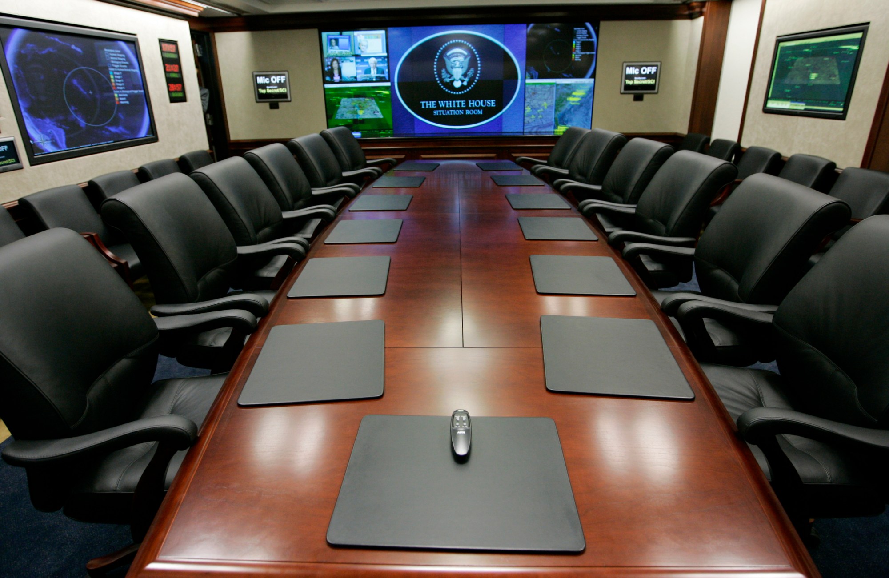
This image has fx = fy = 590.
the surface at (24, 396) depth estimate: 1.49 m.
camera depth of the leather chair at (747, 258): 2.15 m.
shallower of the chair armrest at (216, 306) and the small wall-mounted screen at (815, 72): The chair armrest.
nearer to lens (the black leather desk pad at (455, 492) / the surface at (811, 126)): The black leather desk pad at (455, 492).
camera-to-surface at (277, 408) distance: 1.52 m.
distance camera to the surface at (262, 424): 1.47 m.
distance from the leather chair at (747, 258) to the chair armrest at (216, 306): 1.92 m.
